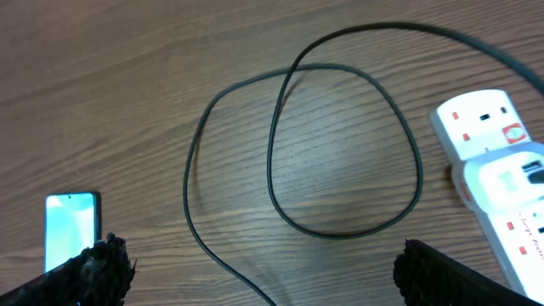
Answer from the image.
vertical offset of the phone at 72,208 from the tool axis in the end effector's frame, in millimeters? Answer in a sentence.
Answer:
The up/down move of the end effector in its own frame that lines it up with the phone at 72,208 is 139mm down.
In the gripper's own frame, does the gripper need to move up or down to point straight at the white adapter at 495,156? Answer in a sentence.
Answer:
In the gripper frame, pointing straight at the white adapter at 495,156 requires the gripper to move down.
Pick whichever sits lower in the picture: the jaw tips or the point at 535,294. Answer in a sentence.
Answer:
In the picture, the point at 535,294 appears lower than the jaw tips.
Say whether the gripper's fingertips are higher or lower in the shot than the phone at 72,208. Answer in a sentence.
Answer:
In the shot, the gripper's fingertips appear lower than the phone at 72,208.
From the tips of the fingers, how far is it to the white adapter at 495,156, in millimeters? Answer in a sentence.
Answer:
Distance from the claw tips to the white adapter at 495,156 is estimated at 235mm.
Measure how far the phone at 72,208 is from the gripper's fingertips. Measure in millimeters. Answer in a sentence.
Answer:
The phone at 72,208 lies roughly 357mm from the fingertips.
